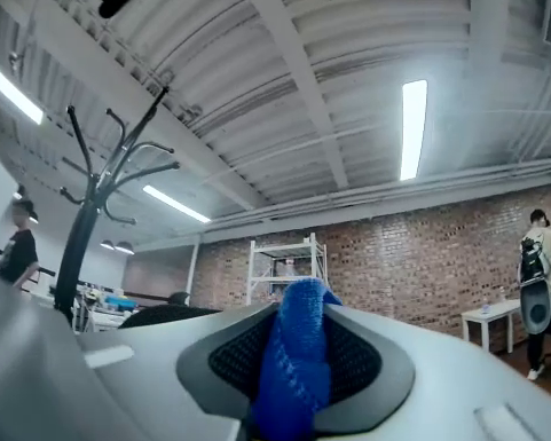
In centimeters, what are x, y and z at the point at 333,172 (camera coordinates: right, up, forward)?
(75.2, 63.3, 212.3)

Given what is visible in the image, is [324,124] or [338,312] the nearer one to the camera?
[338,312]

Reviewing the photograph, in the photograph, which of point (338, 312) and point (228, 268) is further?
point (228, 268)

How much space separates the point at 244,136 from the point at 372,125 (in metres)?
1.495

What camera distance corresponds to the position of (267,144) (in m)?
2.165

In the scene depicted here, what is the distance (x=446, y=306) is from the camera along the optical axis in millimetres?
1497

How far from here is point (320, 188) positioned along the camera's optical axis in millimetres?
2893

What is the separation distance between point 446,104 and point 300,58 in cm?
167.1

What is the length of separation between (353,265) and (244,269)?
2.038 m

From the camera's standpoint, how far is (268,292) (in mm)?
2830

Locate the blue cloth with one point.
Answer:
(297, 370)

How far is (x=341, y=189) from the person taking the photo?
2.444m

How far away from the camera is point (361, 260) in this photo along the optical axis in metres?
2.335

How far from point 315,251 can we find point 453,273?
1.994 metres

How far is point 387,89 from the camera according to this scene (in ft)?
4.097

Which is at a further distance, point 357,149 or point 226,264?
point 226,264

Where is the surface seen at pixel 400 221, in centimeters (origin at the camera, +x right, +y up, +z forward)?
(189.5, -2.1, 223.8)

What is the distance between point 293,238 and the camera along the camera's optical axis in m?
3.073
